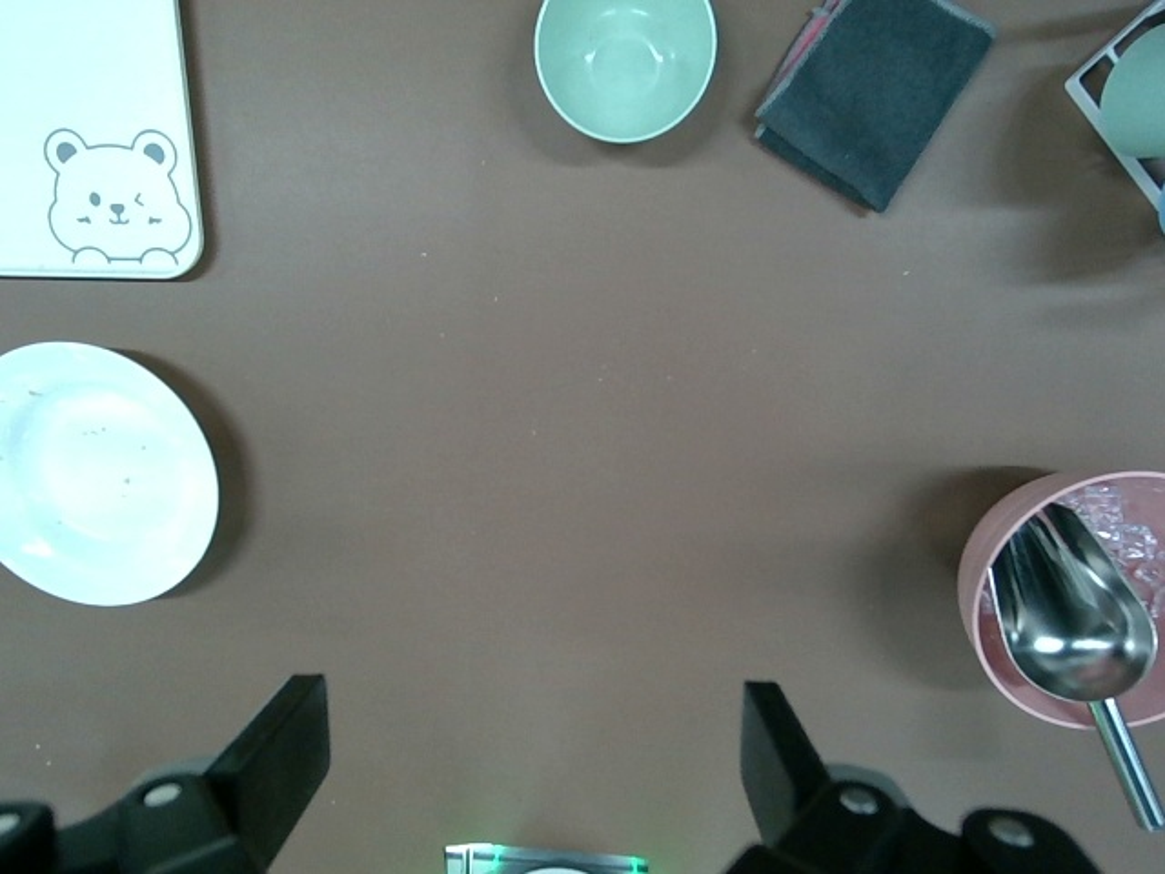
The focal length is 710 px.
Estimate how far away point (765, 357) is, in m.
0.556
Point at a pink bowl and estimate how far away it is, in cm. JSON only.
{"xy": [976, 618], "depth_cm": 49.5}
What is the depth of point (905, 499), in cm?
57.6
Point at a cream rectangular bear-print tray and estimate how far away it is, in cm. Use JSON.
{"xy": [99, 186], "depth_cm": 54.8}
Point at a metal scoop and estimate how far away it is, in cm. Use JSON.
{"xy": [1078, 627], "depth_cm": 51.3}
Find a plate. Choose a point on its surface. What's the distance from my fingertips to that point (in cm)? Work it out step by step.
Where the fingertips would meet: at (540, 696), depth ≈ 16.4 cm
Plate: at (106, 463), depth ≈ 59.8 cm
Forward = object depth − fingertip depth = 59.8 − 16.4 = 43.4 cm
Right of the fingertips ≈ -40.1 cm
Down from the fingertips ≈ -4.0 cm
Total distance = √(forward² + right² + down²) = √(43.4² + (-40.1)² + (-4.0)²) = 59.2 cm
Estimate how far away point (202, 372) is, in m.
0.581
